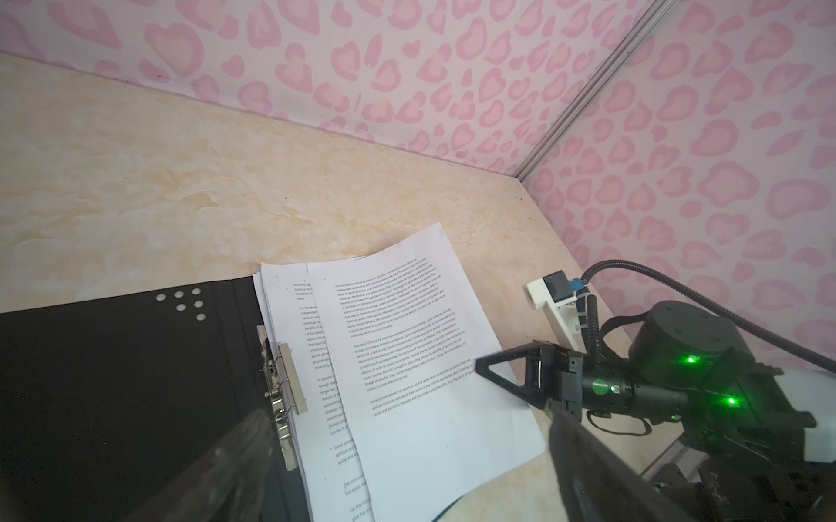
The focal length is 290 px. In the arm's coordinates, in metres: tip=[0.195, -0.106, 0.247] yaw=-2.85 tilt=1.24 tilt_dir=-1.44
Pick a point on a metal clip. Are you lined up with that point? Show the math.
Metal clip: pixel (268, 366)
Spot straight below the gripper: (283, 504)
Gap right in the picture ≈ -0.043 m
Gap up in the picture ≈ 0.103 m
Picture right, in the arm's axes = (cos(yaw), sin(yaw)) = (cos(-2.85), sin(-2.85)) = (-0.958, -0.287)
Picture up, in the arm's axes = (-sin(yaw), cos(yaw)) = (0.287, -0.958)
Move = gap right · picture right + gap up · picture up = -0.043 · (-0.958, -0.287) + 0.103 · (0.287, -0.958) = (0.071, -0.086) m
New position = tip + move = (0.195, -0.106) + (0.071, -0.086) = (0.266, -0.192) m
Distance to move = √(0.071² + (-0.086)²) = 0.112 m
Lined up (within 0.02 m)? 0.112 ≥ 0.02, so no
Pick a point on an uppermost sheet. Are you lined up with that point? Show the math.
Uppermost sheet: pixel (442, 430)
Spot straight below the gripper: (283, 504)
Gap right in the picture ≈ 0.166 m
Gap up in the picture ≈ 0.070 m
Picture right, in the arm's axes = (cos(yaw), sin(yaw)) = (cos(-2.85), sin(-2.85)) = (-0.958, -0.287)
Picture up, in the arm's axes = (-sin(yaw), cos(yaw)) = (0.287, -0.958)
Move = gap right · picture right + gap up · picture up = 0.166 · (-0.958, -0.287) + 0.070 · (0.287, -0.958) = (-0.139, -0.115) m
New position = tip + move = (0.195, -0.106) + (-0.139, -0.115) = (0.056, -0.221) m
Distance to move = √((-0.139)² + (-0.115)²) = 0.180 m
Lined up (within 0.02 m)? 0.180 ≥ 0.02, so no
